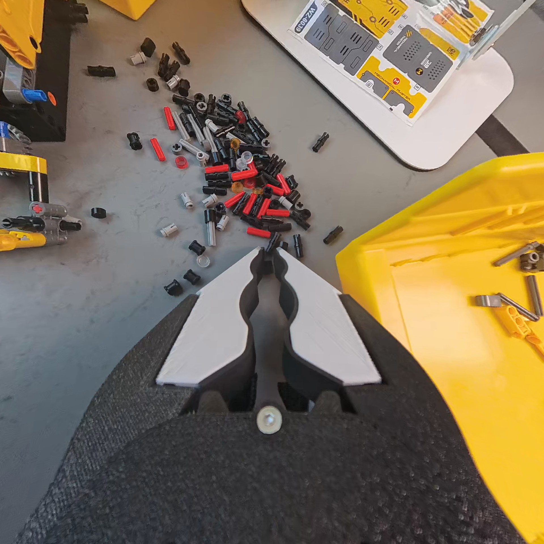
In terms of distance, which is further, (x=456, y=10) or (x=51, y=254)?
(x=456, y=10)

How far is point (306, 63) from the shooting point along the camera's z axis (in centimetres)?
18.4

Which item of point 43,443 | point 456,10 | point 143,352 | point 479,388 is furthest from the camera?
point 456,10

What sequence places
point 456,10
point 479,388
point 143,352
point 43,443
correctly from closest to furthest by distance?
point 143,352
point 43,443
point 479,388
point 456,10

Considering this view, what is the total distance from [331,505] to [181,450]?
0.099ft

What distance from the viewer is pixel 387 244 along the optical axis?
110mm

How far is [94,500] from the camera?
0.132 feet

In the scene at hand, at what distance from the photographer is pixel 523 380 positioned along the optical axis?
0.159 meters

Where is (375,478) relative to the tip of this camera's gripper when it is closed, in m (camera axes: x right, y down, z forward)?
(0.019, 0.053, -0.110)

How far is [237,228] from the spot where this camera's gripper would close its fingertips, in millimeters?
29

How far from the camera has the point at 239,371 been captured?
69 millimetres

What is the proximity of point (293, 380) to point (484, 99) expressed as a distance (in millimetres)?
291

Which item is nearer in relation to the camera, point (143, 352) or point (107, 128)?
point (143, 352)

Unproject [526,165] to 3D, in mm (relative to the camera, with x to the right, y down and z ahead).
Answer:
(71, -30, 64)

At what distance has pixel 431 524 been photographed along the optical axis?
38mm

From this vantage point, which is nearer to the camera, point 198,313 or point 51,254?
point 198,313

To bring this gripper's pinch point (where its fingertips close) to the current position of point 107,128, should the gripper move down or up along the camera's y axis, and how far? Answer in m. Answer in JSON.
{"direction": "up", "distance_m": 0.084}

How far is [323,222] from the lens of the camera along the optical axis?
166 millimetres

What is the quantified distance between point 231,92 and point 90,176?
0.118 metres

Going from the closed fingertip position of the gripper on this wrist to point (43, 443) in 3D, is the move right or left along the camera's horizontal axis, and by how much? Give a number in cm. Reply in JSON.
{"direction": "left", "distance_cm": 12.0}

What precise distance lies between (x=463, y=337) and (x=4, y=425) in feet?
0.916

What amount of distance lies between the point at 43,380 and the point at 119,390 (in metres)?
0.110

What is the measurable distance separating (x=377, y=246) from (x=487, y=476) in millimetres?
169

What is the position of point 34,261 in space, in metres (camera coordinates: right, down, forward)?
(-0.141, -0.006, 0.135)

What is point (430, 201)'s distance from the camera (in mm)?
78

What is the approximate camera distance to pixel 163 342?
74 mm

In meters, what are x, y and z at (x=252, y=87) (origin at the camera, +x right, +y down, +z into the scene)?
(-0.015, -0.144, 0.178)
